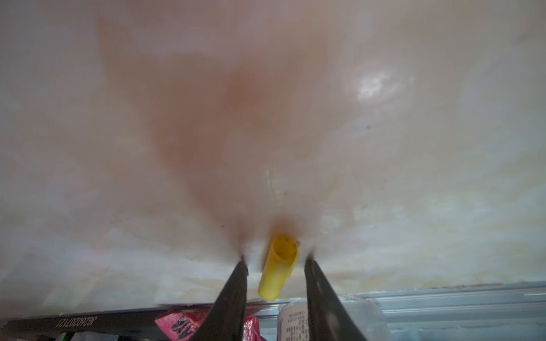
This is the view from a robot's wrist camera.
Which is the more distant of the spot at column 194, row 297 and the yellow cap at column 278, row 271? the spot at column 194, row 297
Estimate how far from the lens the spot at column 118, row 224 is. approximately 7.9 centimetres
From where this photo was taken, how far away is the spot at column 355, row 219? approximately 7.4 centimetres
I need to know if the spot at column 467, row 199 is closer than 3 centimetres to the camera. no
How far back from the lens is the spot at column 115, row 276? approximately 11.3 centimetres
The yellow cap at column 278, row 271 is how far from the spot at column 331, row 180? approximately 4.6 centimetres
